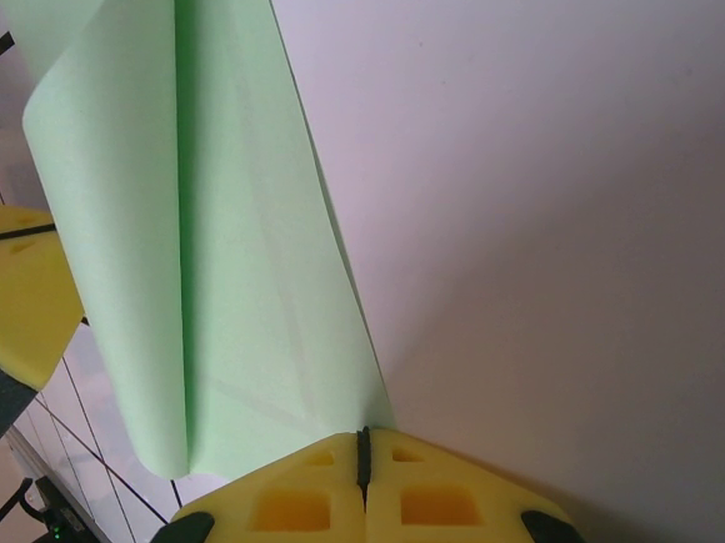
In this image, the depth of the sheet at pixel (244, 286) is roughly 0.105 meters.
The distance between the lens and point (240, 204) is 0.096 meters.
Of point (690, 43) and point (245, 100), the one with the larger depth is point (245, 100).
In this image, the depth of point (200, 240) is roughly 0.110 meters.
Of point (140, 209) and point (244, 512), the one nearer the lens is point (244, 512).
Judging by eye, point (438, 411) is 0.079 meters from the camera.
